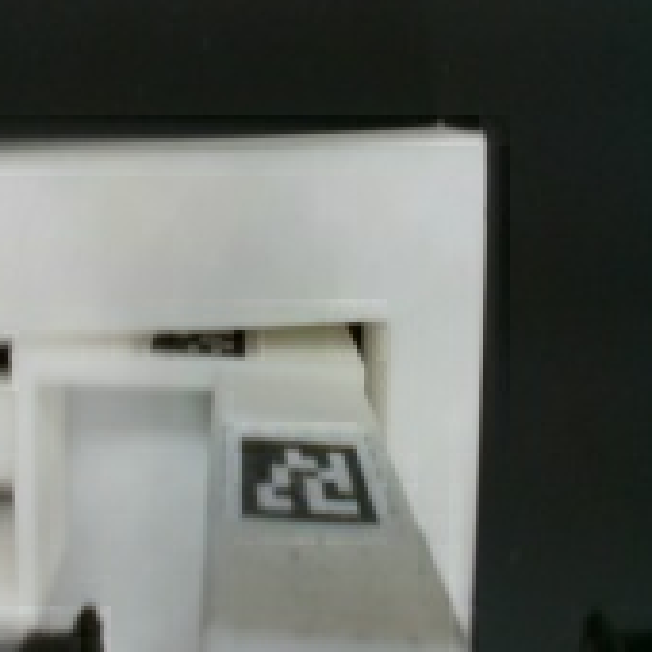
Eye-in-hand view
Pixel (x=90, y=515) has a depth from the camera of 146 mm.
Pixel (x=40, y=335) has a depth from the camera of 114 mm.
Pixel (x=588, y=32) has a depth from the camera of 152 mm.
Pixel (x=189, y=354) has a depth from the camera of 117 mm.
